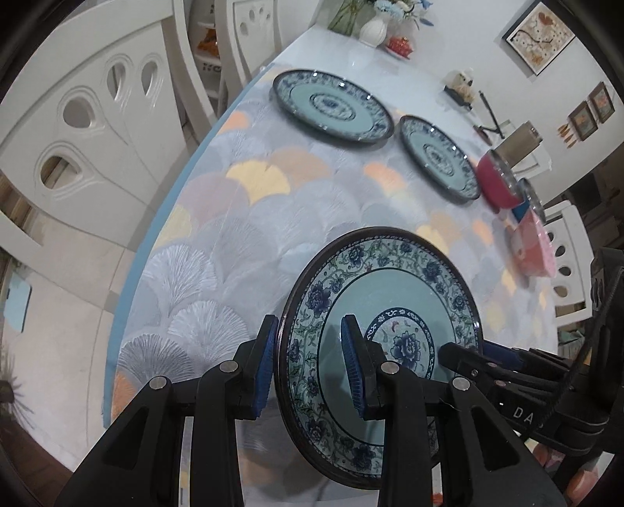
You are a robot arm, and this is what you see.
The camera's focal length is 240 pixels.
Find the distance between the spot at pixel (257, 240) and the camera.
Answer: about 17.7 centimeters
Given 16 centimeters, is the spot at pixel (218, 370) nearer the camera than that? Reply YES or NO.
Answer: YES
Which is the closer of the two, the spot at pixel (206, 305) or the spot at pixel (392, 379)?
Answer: the spot at pixel (392, 379)
